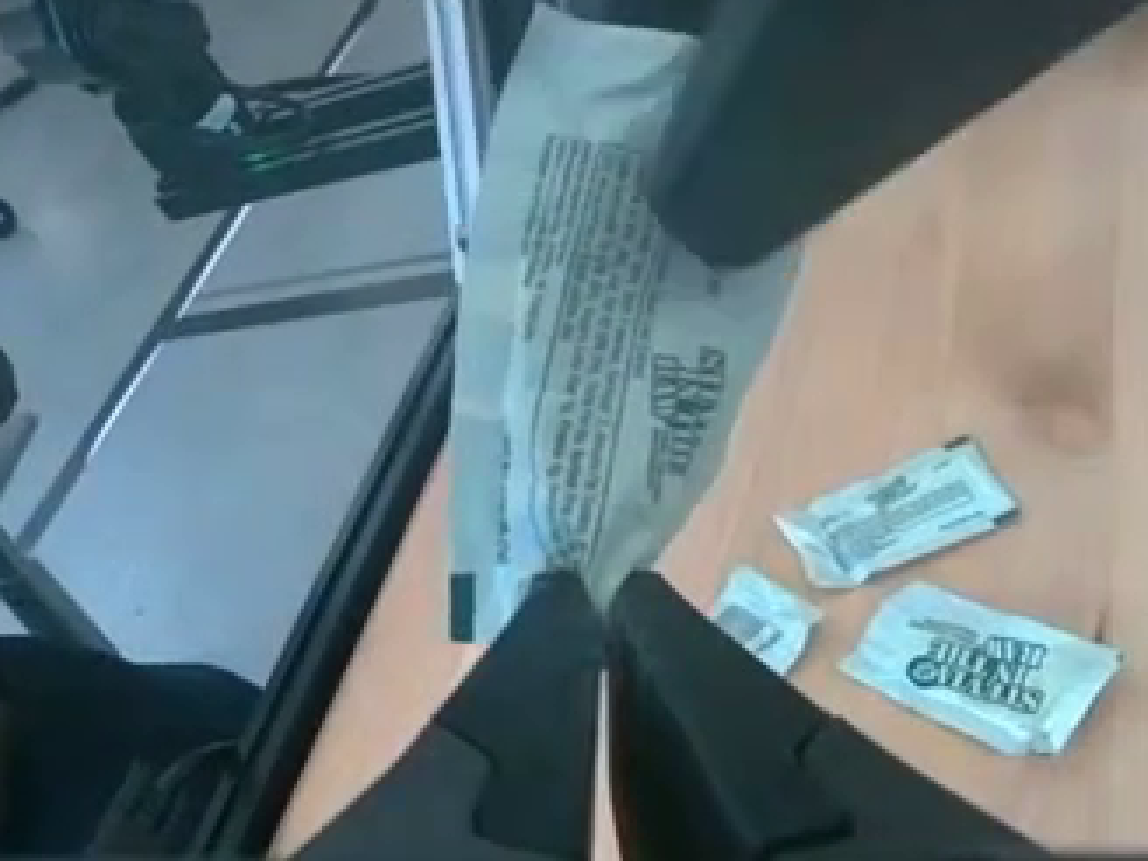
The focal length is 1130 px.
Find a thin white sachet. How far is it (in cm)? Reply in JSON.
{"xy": [936, 502], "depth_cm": 32.6}
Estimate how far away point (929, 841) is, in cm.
5.8
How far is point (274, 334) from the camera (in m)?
2.341
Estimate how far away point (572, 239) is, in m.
0.105
